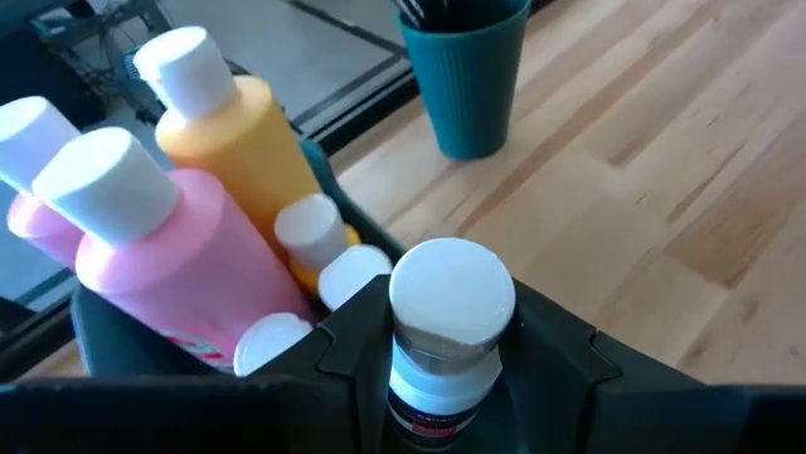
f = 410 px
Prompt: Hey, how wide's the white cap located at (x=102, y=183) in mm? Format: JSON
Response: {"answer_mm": 32}

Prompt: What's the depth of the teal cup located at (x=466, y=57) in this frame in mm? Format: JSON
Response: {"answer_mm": 233}

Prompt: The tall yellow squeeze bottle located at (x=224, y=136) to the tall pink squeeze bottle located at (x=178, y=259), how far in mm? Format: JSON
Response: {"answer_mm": 53}

